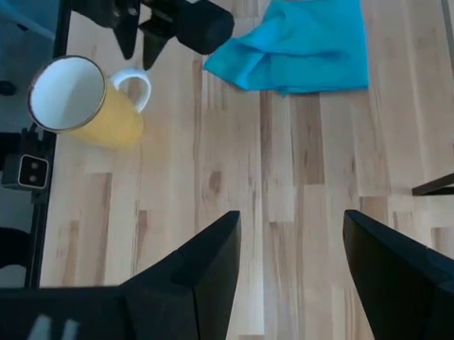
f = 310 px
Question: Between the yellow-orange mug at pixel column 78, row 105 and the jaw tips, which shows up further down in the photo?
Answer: The jaw tips

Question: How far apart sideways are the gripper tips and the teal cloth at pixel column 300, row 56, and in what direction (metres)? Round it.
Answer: Right by 0.04 metres

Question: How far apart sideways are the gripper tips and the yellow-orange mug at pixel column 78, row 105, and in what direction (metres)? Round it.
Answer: Left by 0.25 metres

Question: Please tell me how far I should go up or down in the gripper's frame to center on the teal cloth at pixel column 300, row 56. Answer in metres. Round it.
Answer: Up by 0.05 metres

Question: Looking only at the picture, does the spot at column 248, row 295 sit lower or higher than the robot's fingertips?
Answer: Lower

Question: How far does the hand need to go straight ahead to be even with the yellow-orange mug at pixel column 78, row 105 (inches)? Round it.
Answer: 11 inches

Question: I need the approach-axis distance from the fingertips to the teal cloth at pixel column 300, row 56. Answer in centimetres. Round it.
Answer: 38 centimetres

